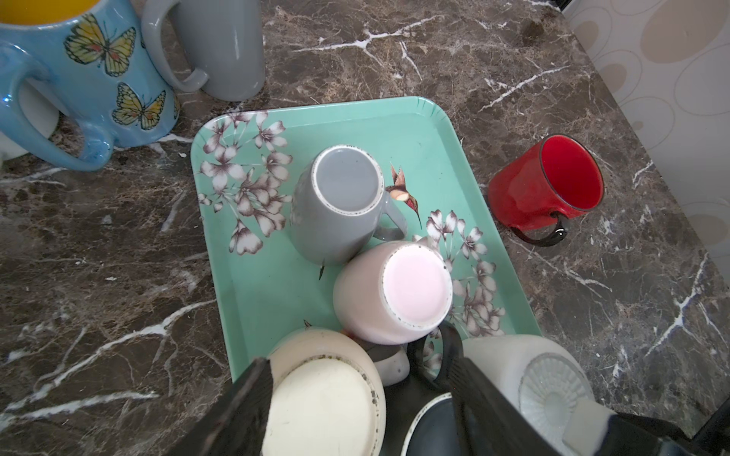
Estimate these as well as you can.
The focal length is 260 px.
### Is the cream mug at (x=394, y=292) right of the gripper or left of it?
right

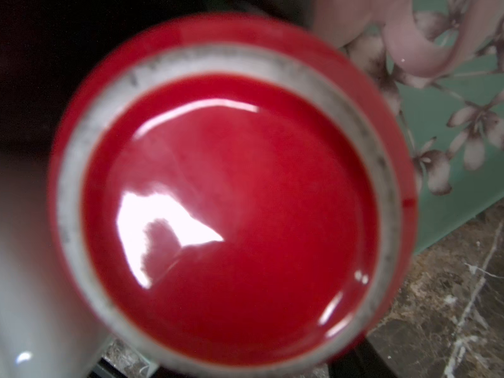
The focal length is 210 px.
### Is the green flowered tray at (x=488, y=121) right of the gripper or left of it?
right

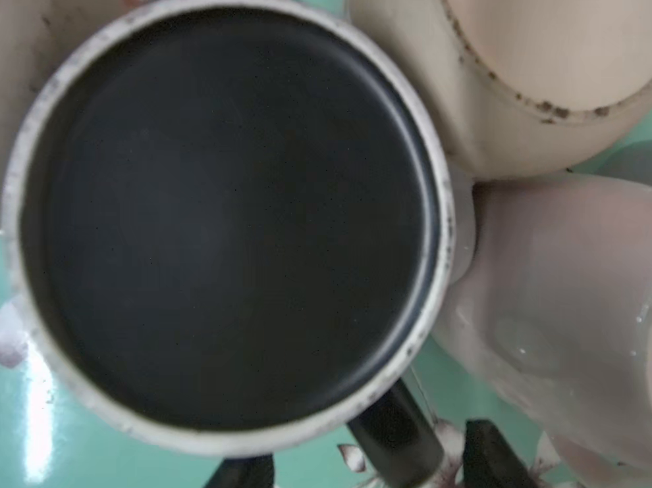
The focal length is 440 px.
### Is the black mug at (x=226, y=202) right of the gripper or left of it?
left

